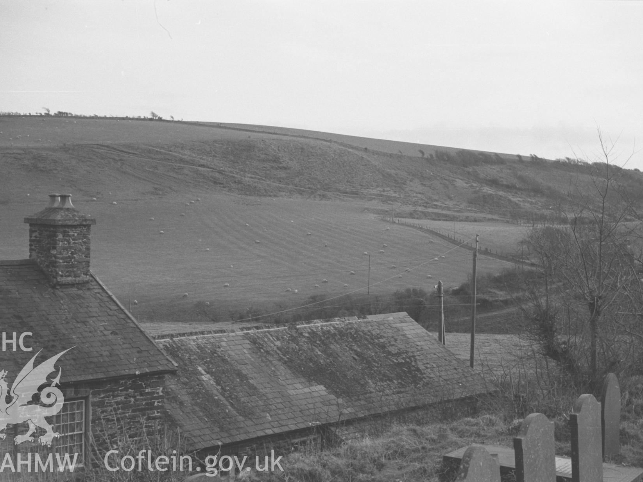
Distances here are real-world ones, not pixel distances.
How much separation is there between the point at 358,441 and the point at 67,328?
22.4 ft

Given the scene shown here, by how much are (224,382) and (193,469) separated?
473cm

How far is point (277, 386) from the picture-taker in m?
17.7

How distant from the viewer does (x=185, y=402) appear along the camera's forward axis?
15.7 metres

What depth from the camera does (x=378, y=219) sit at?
7434 centimetres

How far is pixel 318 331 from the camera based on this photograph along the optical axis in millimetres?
21275

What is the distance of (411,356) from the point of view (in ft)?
70.8

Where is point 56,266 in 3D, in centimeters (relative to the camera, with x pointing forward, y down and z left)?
(1370, 57, 594)

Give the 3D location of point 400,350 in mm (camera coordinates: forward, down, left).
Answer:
(21715, 3950, -2832)

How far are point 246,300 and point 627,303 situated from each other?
110ft

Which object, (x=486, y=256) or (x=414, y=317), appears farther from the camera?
(x=486, y=256)

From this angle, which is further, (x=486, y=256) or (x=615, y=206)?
(x=486, y=256)

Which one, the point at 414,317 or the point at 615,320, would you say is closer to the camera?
the point at 615,320

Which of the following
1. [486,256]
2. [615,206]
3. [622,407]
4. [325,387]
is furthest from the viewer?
[486,256]

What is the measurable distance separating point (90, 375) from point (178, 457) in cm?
241

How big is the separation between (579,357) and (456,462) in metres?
6.32

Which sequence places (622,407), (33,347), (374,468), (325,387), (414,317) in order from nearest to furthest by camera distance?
(374,468) → (622,407) → (33,347) → (325,387) → (414,317)

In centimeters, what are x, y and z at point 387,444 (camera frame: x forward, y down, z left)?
(867, 292, -94)

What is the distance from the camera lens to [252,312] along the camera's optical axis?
42.2m

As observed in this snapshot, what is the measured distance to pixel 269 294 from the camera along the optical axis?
4612cm

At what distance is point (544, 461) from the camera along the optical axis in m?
5.77

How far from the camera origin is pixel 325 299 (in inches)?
1774

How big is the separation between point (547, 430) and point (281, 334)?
15.1 m
